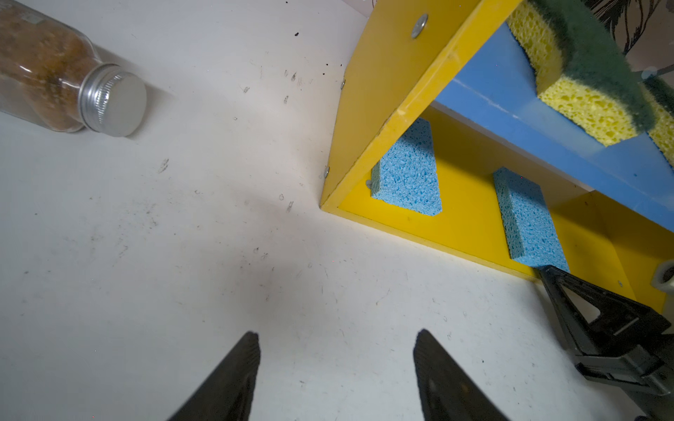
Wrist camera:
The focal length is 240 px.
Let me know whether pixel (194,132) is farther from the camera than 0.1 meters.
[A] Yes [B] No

[A]

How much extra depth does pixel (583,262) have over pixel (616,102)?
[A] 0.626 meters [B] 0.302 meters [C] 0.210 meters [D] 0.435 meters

[C]

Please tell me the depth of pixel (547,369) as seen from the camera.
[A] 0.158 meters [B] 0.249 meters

[B]

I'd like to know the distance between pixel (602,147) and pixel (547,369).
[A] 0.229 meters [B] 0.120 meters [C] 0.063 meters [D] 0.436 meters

[A]

